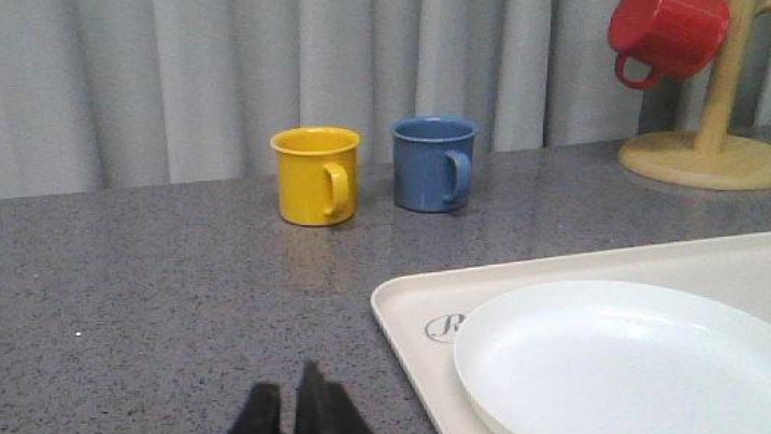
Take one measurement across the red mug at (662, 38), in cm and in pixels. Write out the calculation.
Actual size: about 9.2 cm
Endpoints: (611, 22), (714, 54)
Apparent size = sqrt((714 - 611)^2 + (54 - 22)^2) = 108 px
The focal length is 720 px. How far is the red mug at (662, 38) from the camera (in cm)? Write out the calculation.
Distance from the camera = focal length * actual size / apparent size = 720 * 9.2 / 108 = 61.3 cm
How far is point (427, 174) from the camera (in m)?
0.618
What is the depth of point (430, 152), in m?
0.607
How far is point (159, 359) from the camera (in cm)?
43.7
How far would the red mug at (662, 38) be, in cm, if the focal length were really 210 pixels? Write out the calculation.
Distance from the camera = focal length * actual size / apparent size = 210 * 9.2 / 108 = 17.9 cm
